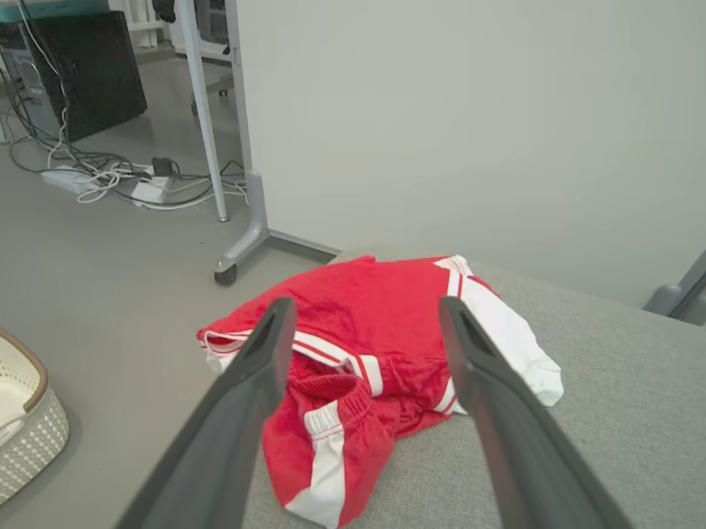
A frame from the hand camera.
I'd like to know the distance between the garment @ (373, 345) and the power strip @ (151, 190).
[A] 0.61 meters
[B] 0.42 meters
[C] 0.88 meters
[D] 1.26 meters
D
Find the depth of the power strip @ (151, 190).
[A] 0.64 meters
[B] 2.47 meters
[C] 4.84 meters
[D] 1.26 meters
D
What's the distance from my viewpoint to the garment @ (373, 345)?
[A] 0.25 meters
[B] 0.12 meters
A
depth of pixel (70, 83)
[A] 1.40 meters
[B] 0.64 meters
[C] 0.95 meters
A
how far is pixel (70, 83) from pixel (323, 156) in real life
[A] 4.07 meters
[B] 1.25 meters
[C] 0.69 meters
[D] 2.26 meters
B
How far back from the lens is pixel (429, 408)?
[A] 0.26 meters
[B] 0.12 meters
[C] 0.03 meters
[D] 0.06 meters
A
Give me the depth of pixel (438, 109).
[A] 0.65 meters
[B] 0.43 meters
A
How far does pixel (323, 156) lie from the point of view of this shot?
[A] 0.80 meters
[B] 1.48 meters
A
